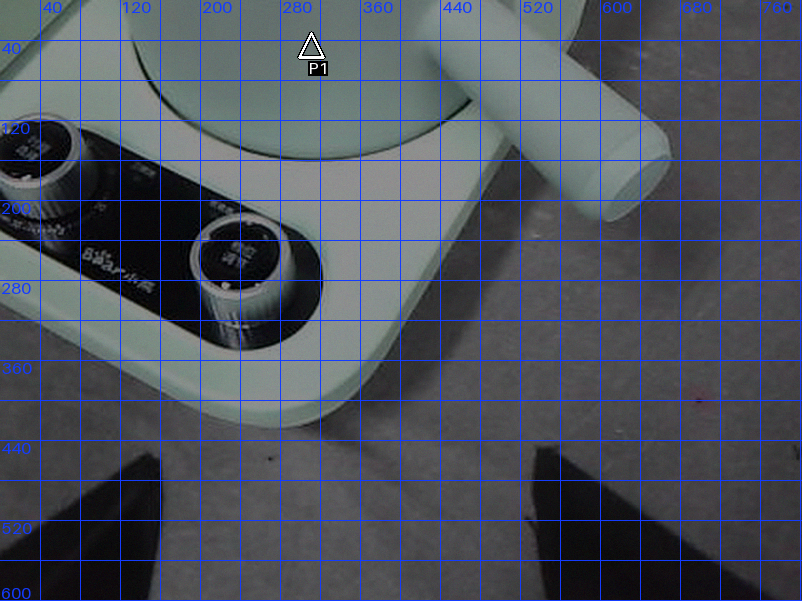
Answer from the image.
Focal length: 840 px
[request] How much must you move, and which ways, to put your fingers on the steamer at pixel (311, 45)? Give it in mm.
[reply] Travel 11 mm to the left, 44 mm up and 164 mm forward.
